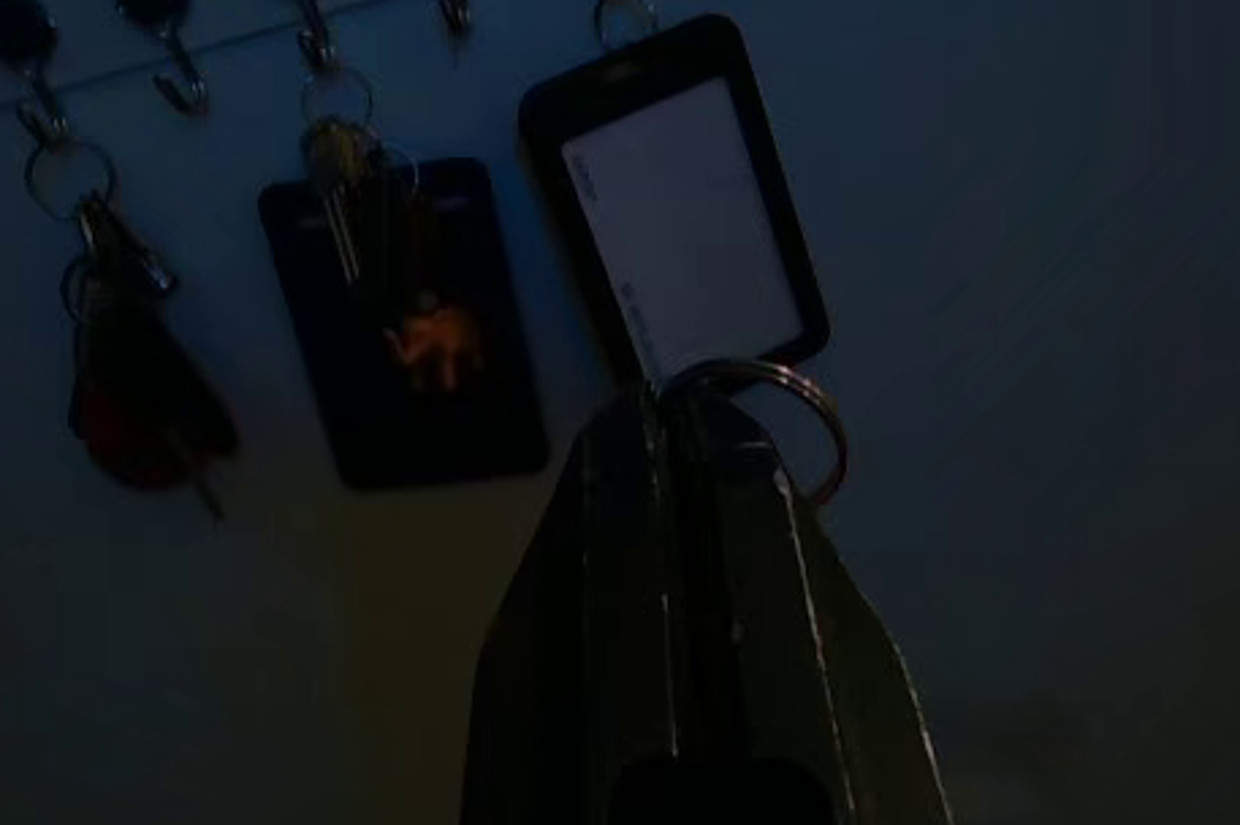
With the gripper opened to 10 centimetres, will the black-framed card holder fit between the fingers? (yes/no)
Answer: yes
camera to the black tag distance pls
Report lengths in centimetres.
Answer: around 27.4 centimetres
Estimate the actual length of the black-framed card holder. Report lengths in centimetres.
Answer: around 8.0 centimetres
